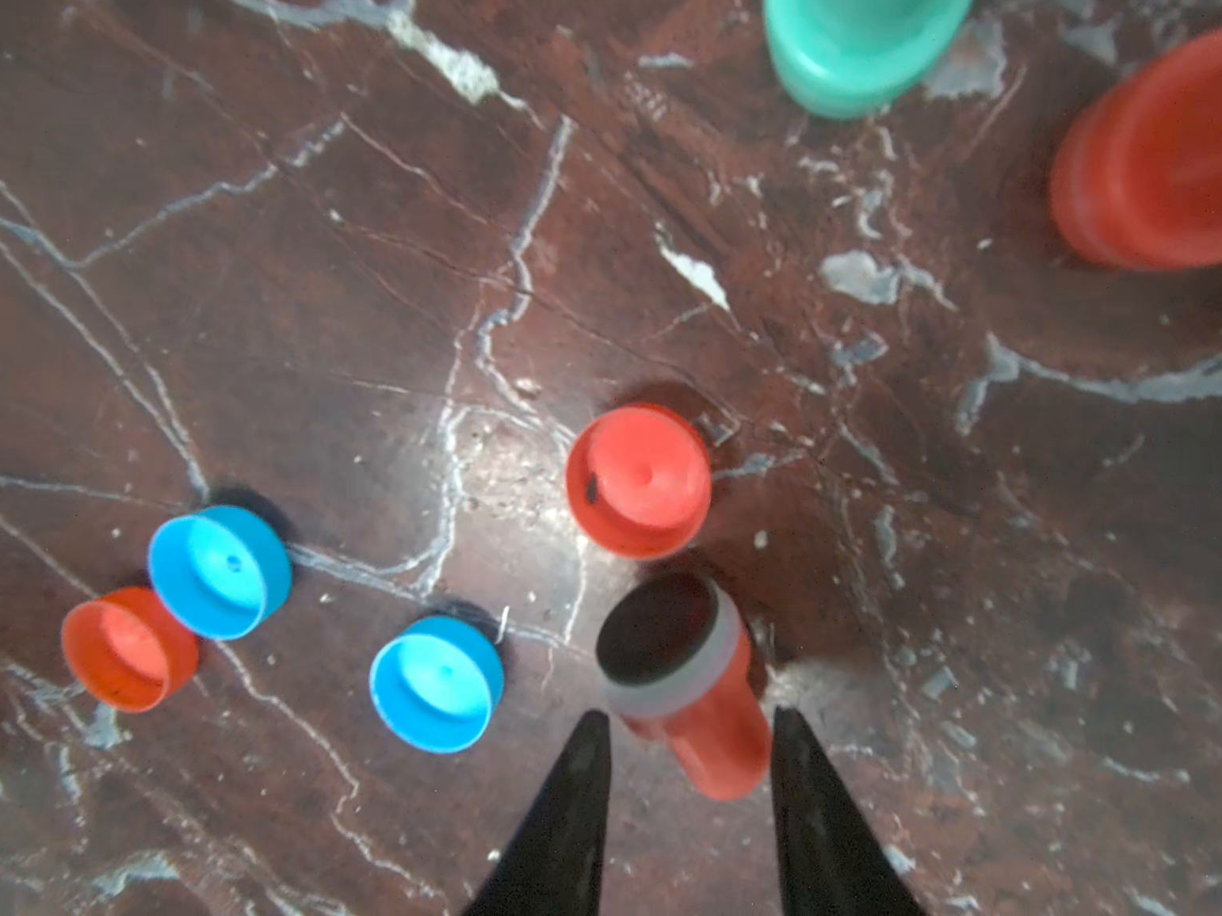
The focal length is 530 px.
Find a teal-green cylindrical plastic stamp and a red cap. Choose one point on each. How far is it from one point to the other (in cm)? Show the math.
Teal-green cylindrical plastic stamp: at (861, 26), depth ≈ 6.2 cm
Red cap: at (639, 468), depth ≈ 9.9 cm
Difference in the image plane ≈ 5.8 cm
Depth difference = 9.9 - 6.2 = 3.7 cm
Straight-line distance = √(difference in the image plane² + depth difference²) = √(5.8² + 3.7²) = 6.9 cm
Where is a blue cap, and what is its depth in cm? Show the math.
Location: (439, 673)
Edge pixels: (406, 741), (465, 623)
Size in pixels = √((465 - 406)² + (741 - 623)²) = 132 px
True size ≈ 2.8 cm
Depth = focal length · true size / size in pixels = 530 · 2.8 / 132 = 11.2 cm
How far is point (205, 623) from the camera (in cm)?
11.7
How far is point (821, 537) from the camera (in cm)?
10.1
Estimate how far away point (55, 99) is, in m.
0.10
